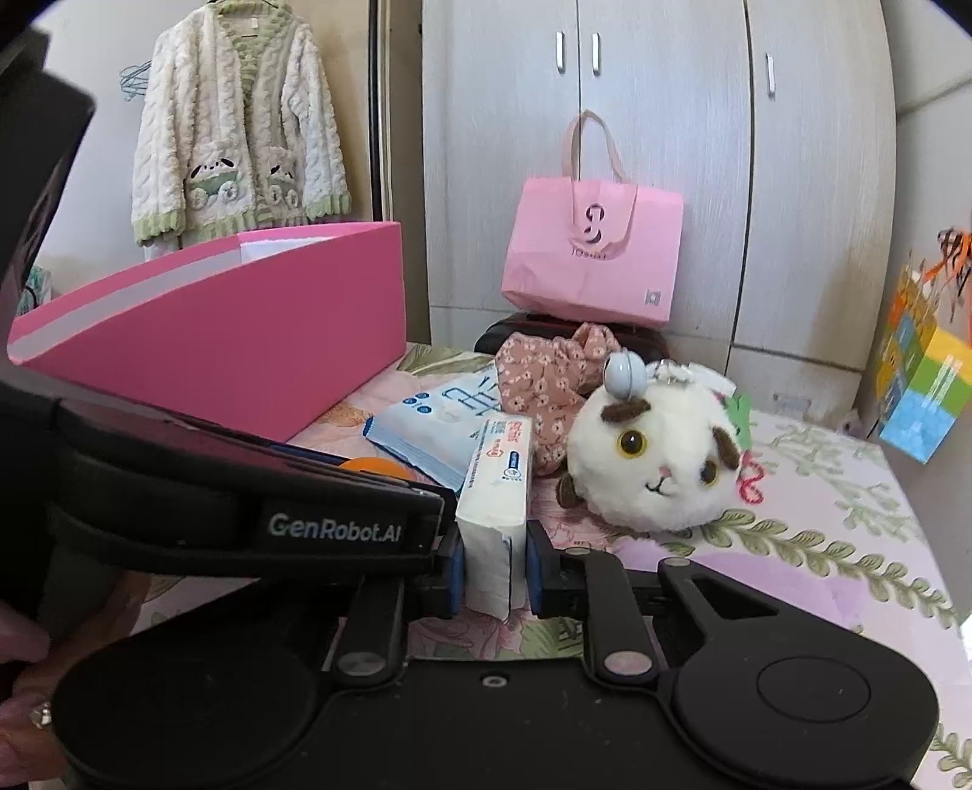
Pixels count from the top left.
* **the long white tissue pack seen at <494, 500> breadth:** 2.0 cm.
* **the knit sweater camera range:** 73.4 cm.
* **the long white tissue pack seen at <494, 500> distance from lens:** 13.3 cm.
